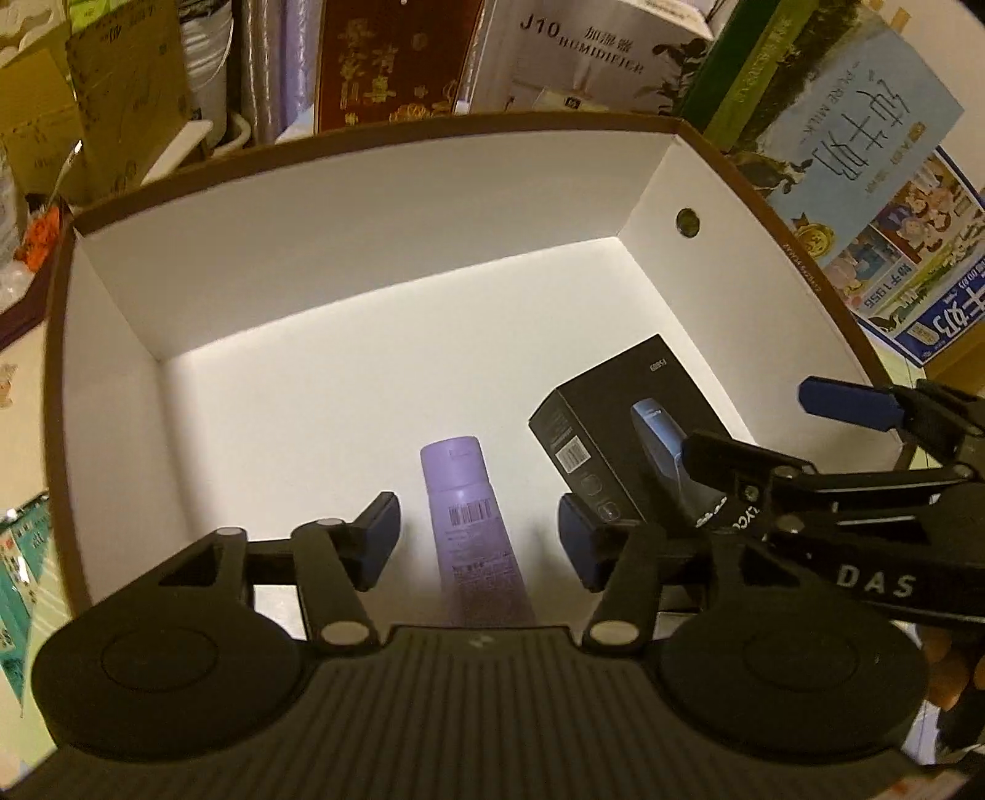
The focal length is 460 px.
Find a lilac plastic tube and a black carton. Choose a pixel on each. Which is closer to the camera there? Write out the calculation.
Lilac plastic tube: at (484, 590), depth ≈ 18.4 cm
Black carton: at (614, 429), depth ≈ 20.9 cm
Compare the depths: 18.4 < 20.9
Closer: lilac plastic tube
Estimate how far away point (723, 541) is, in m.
0.085
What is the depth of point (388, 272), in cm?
25.8
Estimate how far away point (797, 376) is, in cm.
23.2
